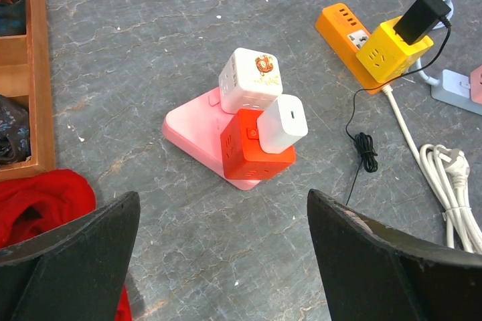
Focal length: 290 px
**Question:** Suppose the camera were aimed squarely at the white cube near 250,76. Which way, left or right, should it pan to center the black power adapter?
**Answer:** Right

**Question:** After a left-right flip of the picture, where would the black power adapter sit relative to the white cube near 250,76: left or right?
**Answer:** Left

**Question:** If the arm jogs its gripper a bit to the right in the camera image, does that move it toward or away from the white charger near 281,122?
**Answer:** Toward

